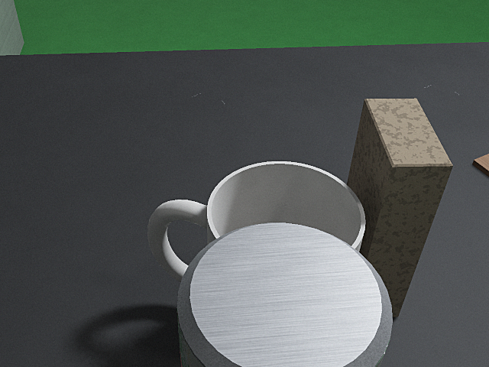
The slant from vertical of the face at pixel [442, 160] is 88°.
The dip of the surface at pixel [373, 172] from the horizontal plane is 90°.
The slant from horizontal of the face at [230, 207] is 90°.
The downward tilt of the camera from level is 41°.
